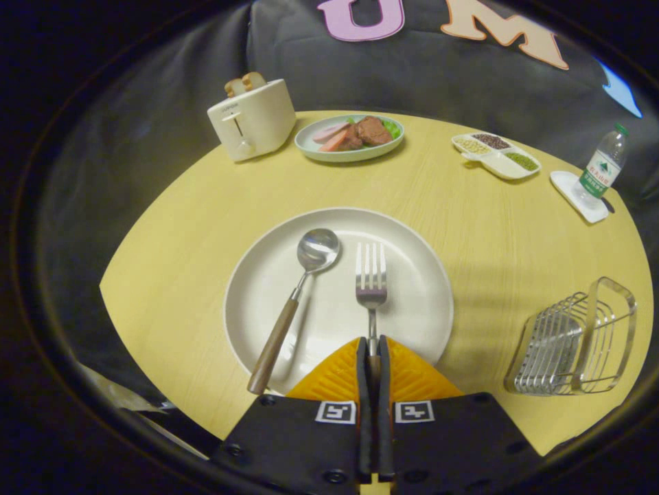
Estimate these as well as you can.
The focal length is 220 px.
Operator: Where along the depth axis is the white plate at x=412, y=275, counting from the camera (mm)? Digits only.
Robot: 205
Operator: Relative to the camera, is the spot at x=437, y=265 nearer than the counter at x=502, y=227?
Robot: yep
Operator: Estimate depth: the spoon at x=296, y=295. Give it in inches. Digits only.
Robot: 7.7
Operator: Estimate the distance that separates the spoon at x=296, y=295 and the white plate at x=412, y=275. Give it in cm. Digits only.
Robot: 11.3
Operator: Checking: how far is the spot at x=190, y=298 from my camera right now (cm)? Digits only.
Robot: 26.0
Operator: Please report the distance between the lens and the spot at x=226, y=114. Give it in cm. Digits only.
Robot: 32.5
